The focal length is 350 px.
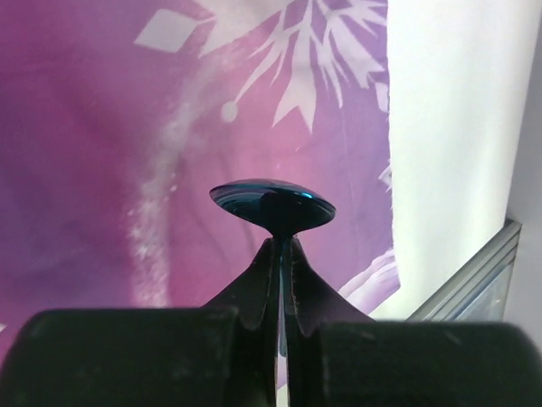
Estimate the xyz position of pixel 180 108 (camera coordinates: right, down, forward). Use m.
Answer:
(-0.041, -0.043, 0.161)

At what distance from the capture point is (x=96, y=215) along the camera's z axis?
0.158 meters

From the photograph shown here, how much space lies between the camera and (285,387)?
0.205 feet

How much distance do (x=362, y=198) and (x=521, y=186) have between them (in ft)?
1.123

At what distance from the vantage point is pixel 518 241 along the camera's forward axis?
53.6 centimetres

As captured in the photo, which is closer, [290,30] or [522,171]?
[290,30]

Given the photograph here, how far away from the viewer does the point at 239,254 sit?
21.6 centimetres

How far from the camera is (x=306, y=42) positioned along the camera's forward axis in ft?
0.601

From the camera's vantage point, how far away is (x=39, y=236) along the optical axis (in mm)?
148

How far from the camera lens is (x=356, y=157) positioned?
24.1 cm

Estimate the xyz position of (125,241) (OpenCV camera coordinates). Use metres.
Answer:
(-0.070, 0.018, 0.170)

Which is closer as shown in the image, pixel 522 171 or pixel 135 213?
pixel 135 213

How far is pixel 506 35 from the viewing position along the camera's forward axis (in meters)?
0.300

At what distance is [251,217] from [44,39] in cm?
9.6

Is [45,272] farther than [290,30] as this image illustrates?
No

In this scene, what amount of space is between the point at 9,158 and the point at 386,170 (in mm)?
231

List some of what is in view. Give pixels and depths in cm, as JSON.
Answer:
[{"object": "purple snowflake placemat", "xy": [93, 117], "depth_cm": 14.3}, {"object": "dark blue spoon", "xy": [272, 205], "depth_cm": 12.4}]

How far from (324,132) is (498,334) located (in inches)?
7.56
